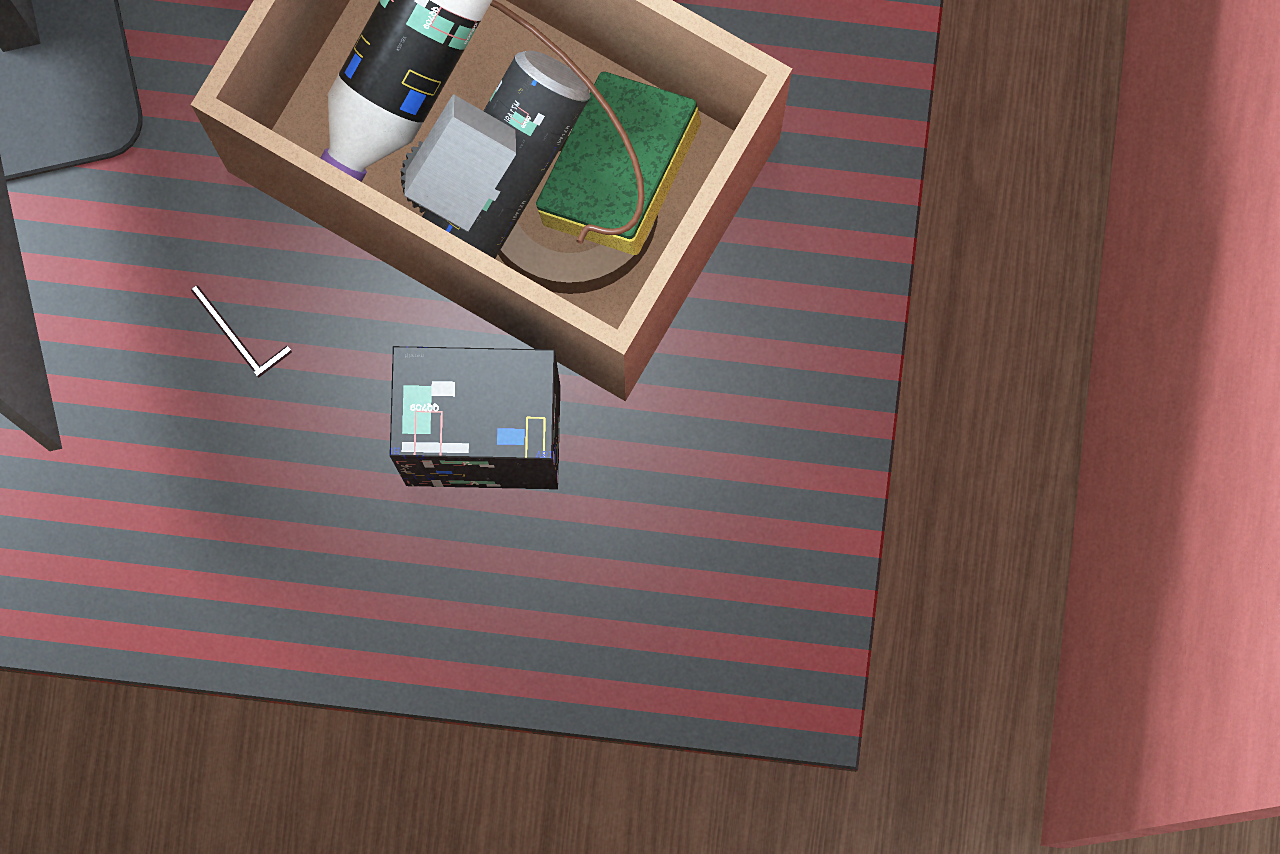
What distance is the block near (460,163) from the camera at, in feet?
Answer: about 8.0 ft
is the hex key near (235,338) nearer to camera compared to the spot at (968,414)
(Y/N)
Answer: Y
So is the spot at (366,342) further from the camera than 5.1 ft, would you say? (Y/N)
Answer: Y
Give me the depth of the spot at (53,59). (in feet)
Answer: about 8.6 ft
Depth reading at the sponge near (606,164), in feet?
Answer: about 8.3 ft
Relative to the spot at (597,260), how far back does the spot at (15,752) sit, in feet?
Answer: about 2.9 ft
